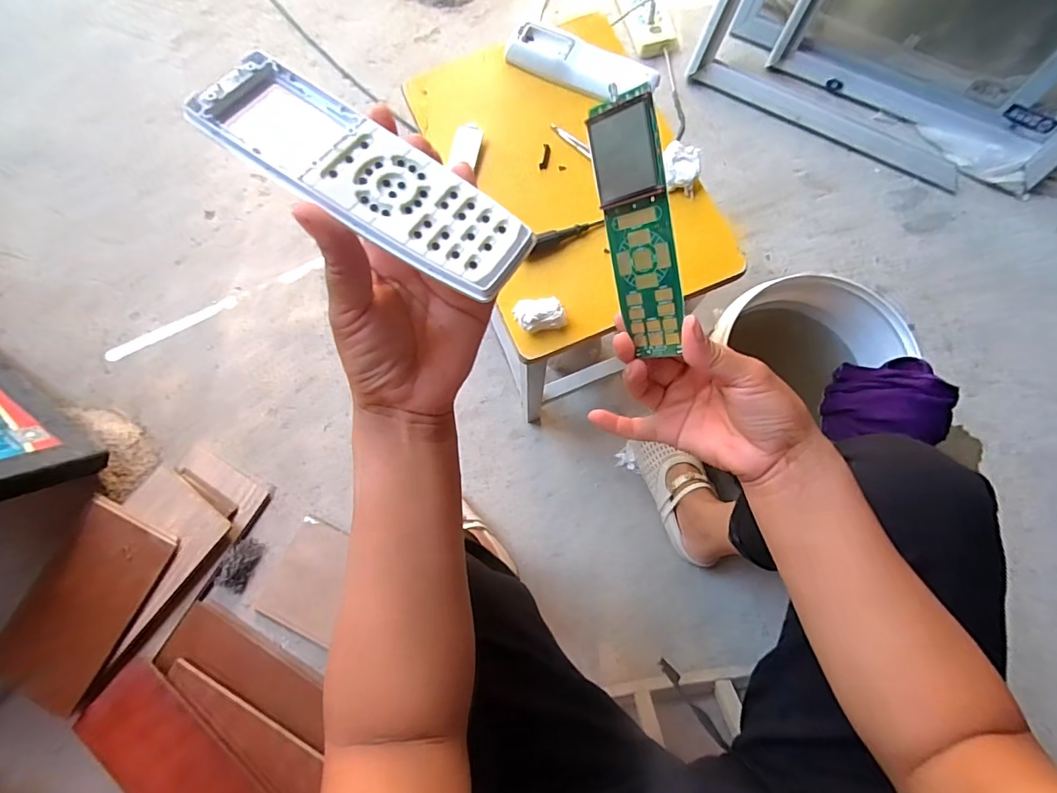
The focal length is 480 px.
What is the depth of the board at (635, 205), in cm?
28.8
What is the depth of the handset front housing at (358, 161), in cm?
21.3
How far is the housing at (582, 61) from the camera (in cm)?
49.4
